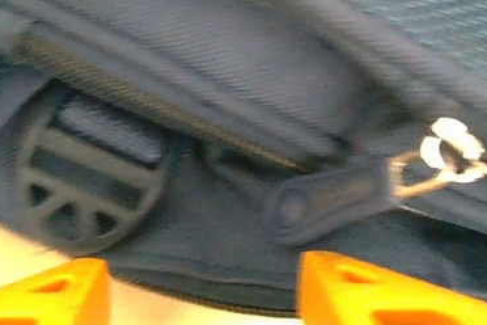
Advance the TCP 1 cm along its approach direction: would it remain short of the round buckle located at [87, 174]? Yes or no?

Yes.

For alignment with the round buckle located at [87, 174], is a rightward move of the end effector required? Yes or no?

No.

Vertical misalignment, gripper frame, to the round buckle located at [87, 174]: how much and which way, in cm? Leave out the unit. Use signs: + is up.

0.6

